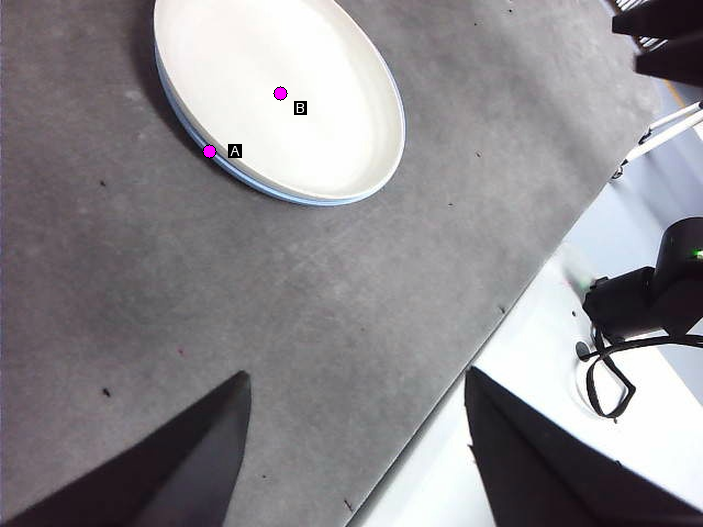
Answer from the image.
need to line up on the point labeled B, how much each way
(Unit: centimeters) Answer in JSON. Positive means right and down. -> {"right_cm": -6.3, "down_cm": -5.9}
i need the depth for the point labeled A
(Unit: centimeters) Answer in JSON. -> {"value_cm": 32.6}
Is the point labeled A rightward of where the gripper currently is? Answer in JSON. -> {"value": false}
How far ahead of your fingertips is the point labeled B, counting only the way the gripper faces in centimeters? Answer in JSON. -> {"value_cm": 30.7}
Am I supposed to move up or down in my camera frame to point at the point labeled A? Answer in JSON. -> {"value": "up"}
